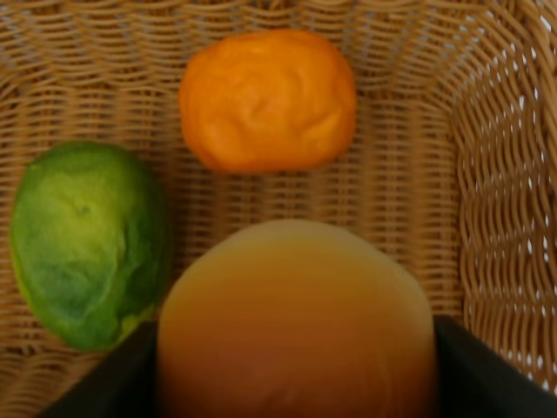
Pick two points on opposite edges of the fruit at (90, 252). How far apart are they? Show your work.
Actual size ≈ 8.2 cm
Opposite edges: (90, 142), (90, 349)
Size in pixels = 349 - 142 = 207 px
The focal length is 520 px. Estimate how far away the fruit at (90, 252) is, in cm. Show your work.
Depth = focal length × actual size / size in pixels = 520 × 8.2 / 207 = 20.6 cm
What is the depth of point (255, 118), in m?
0.202
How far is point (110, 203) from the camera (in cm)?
20.0
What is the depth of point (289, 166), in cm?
21.4
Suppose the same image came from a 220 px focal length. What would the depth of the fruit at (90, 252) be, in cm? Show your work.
Depth = focal length × actual size / size in pixels = 220 × 8.2 / 207 = 8.7 cm
